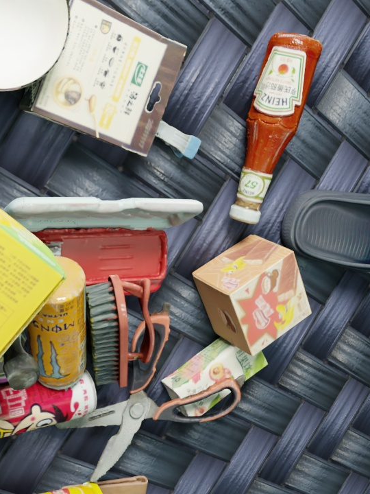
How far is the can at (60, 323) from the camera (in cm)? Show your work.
Opposite edges: (57, 256), (57, 389)
Actual size ≈ 13.0 cm
Size in pixels = 389 − 256 = 133 px
Focal length ≈ 630 px
Depth = focal length × actual size ÷ size in pixels = 630 × 13.0 ÷ 133 = 61.6 cm
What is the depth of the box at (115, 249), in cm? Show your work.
Opposite edges: (3, 209), (200, 213)
Actual size ≈ 19.8 cm
Size in pixels = √((200 − 3)² + (213 − 209)²) = 197 px
Depth = focal length × actual size ÷ size in pixels = 630 × 19.8 ÷ 197 = 63.3 cm
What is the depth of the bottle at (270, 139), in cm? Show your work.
Opposite edges: (299, 34), (241, 222)
Actual size ≈ 21.8 cm
Size in pixels = √((299 − 241)² + (222 − 34)²) = 197 px
Depth = focal length × actual size ÷ size in pixels = 630 × 21.8 ÷ 197 = 69.7 cm
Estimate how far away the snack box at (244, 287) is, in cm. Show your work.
Opposite edges: (210, 321), (297, 264)
Actual size ≈ 12.3 cm
Size in pixels = √((297 − 210)² + (321 − 264)²) = 104 px
Depth = focal length × actual size ÷ size in pixels = 630 × 12.3 ÷ 104 = 74.5 cm
